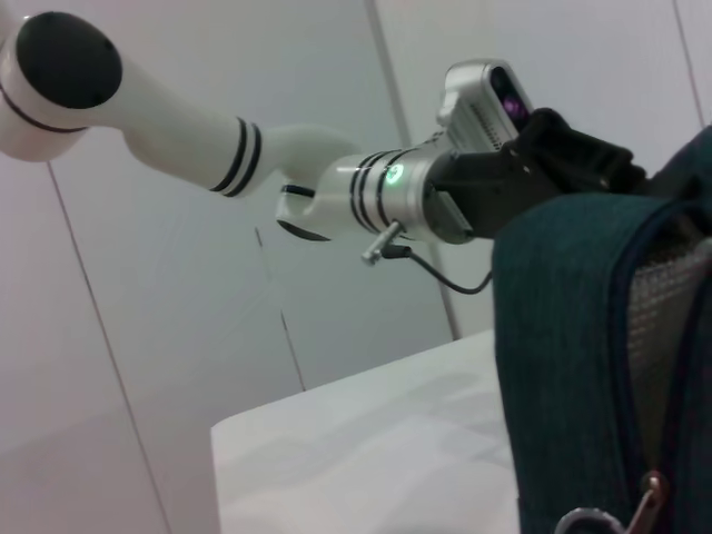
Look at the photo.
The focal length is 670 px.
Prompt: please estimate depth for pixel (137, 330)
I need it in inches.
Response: 57.6

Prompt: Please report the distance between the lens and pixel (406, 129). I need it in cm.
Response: 146.0

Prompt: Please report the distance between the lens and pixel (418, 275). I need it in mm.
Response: 1525

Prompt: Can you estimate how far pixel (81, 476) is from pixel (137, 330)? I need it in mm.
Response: 342

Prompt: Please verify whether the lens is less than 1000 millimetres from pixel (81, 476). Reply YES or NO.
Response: NO.

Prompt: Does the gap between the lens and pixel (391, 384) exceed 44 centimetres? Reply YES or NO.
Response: YES.

